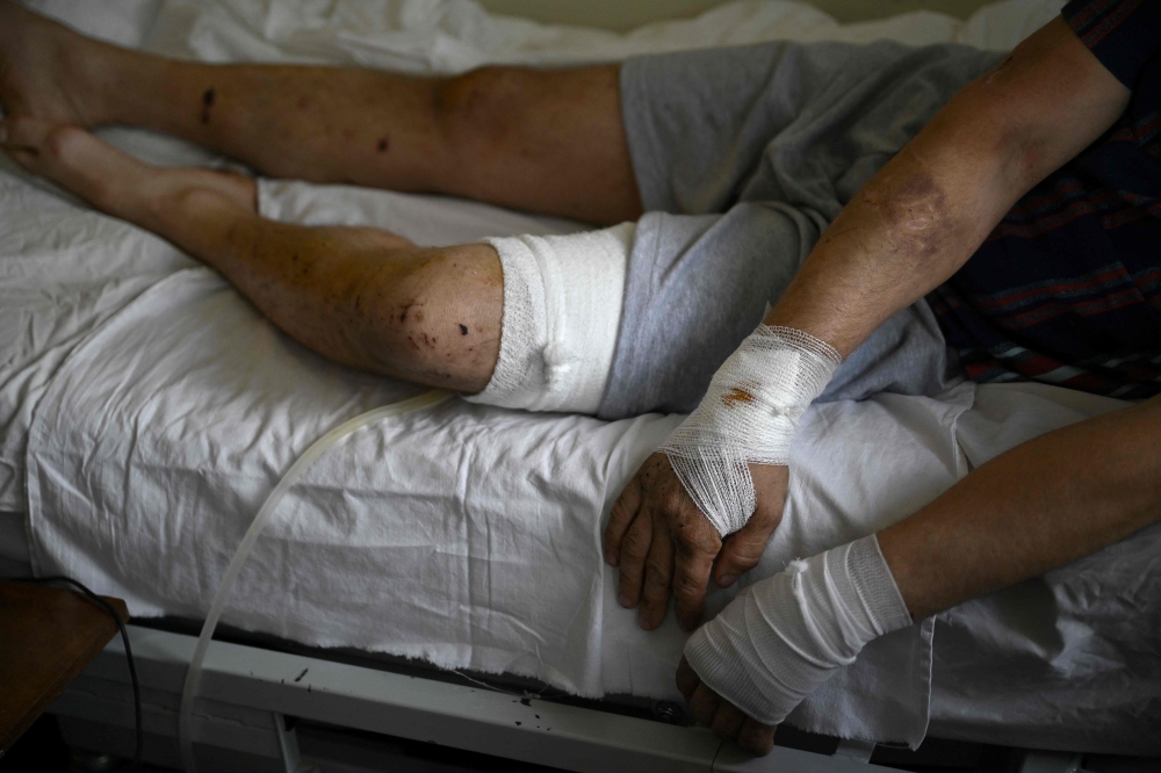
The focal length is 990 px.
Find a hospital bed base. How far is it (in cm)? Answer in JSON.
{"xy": [381, 707], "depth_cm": 77.2}
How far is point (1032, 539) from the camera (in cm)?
65.1
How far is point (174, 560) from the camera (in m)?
0.82
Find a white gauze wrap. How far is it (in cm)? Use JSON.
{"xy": [797, 629], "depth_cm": 66.6}
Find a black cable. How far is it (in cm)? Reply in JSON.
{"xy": [122, 637], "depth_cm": 81.6}
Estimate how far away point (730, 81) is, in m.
0.98
